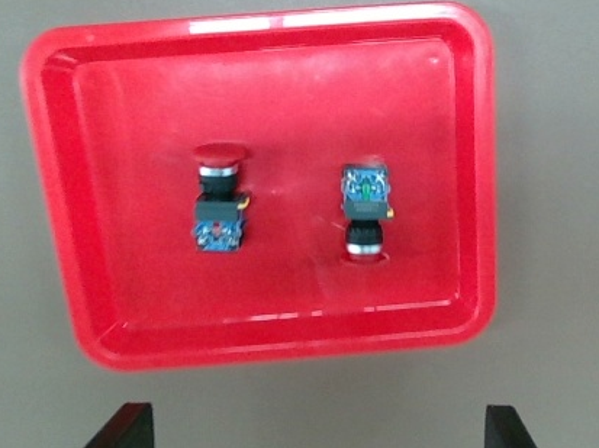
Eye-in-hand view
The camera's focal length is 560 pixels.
* **true width of the red tray @ <121, 141> (inches):** 13.1
* **the red tray @ <121, 141> z-depth (inches):** 16.9
